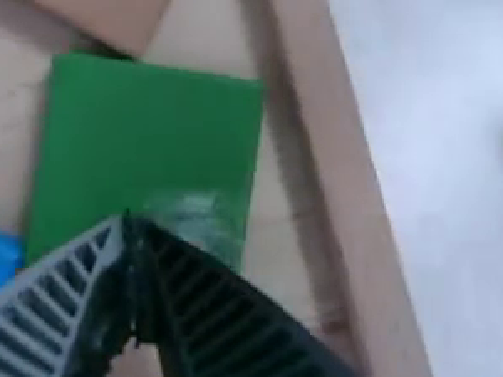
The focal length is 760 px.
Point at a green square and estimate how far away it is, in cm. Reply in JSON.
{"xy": [143, 143], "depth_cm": 11.4}
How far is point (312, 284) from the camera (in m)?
0.12
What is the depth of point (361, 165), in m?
0.12
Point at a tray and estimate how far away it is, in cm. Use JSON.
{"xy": [311, 92], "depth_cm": 11.5}
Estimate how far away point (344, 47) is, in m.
0.12
